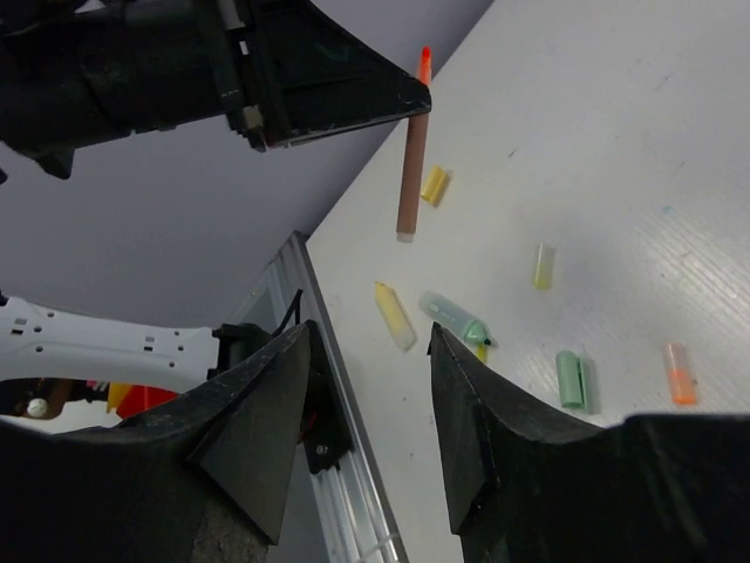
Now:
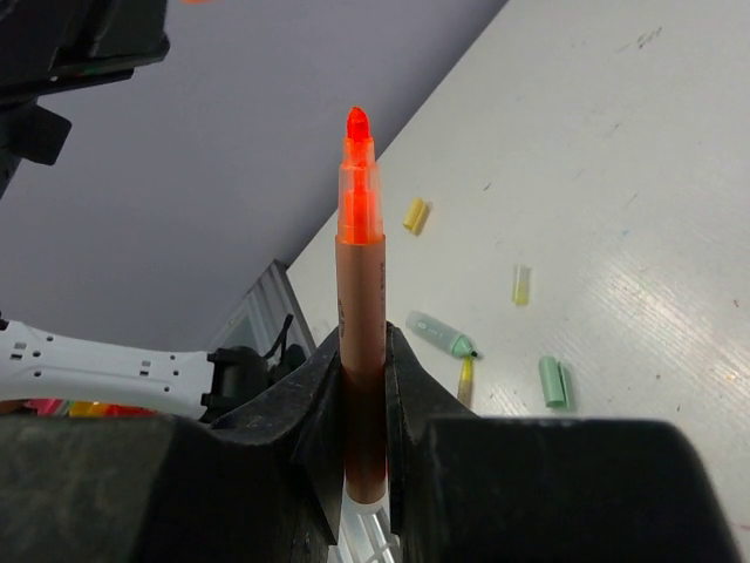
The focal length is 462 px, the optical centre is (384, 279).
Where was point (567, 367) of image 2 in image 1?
[588, 364]
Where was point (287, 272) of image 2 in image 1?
[306, 243]
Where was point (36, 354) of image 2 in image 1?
[38, 330]
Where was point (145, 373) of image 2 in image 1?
[150, 348]
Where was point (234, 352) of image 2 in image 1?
[240, 328]
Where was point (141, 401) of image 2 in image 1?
[144, 380]
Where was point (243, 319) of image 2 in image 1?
[264, 291]
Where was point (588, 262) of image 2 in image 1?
[621, 242]
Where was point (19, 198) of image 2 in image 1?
[34, 171]
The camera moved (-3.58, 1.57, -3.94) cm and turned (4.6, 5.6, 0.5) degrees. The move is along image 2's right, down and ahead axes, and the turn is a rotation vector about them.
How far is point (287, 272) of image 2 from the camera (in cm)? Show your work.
Same point in image 1: (306, 243)
Lens distortion: small
Corrected for the turn = (306, 243) rotated by (-4.6, -5.6, -0.5) degrees = (259, 281)
Parallax in x = 259 - 287 = -28 px
Pixels from centre = 259 - 384 = -125 px
Depth = (focal length × move right - pixels from centre × move ahead) / parallax = (462 × (-3.58) - (-125) × (-3.94)) / (-28) = (-1653.96 - 492.5) / (-28) = -2146.46 / (-28) = 76.7 cm
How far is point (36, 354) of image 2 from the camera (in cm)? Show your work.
Same point in image 1: (38, 330)
Lens distortion: small
Corrected for the turn = (38, 330) rotated by (-4.6, -5.6, -0.5) degrees = (-43, 378)
Parallax in x = -43 - 36 = -79 px
Pixels from centre = -43 - 384 = -427 px
Depth = (focal length × move right - pixels from centre × move ahead) / parallax = (462 × (-3.58) - (-427) × (-3.94)) / (-79) = (-1653.96 - 1682.38) / (-79) = -3336.34 / (-79) = 42.2 cm
